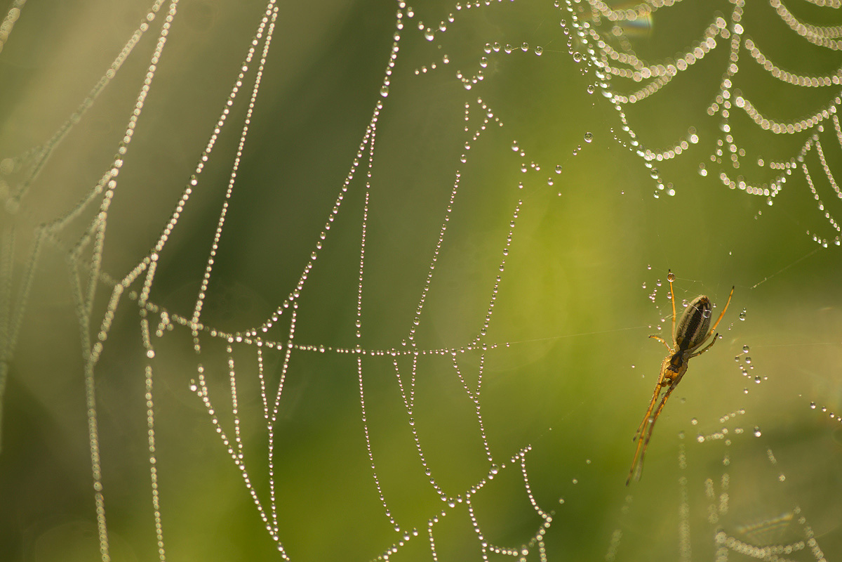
Along the camera's viewing axis, the spot at pixel (424,458) is 6.1 centimeters out.
Along the camera's viewing axis, the spider at (676,363) is 4.9 centimeters out.
From where the picture was taken, the spot at pixel (770,4) is about 5.9 centimeters away.
The distance between the lens and the spot at pixel (259,259) is 5.7 centimeters.
